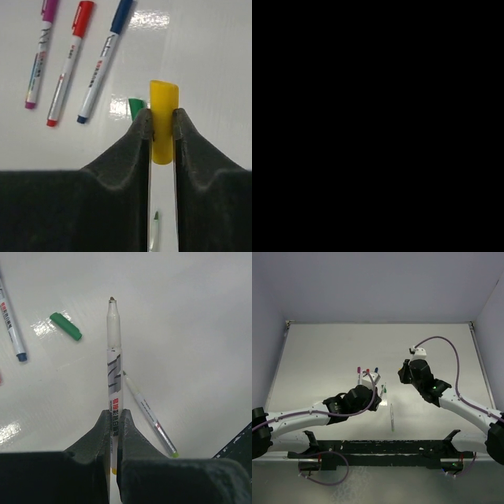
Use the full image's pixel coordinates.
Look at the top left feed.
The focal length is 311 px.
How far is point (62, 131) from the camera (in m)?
0.33
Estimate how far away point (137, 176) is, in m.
0.07
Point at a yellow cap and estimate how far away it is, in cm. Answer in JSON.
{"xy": [163, 102], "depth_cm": 13.7}
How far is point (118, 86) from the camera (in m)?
0.32
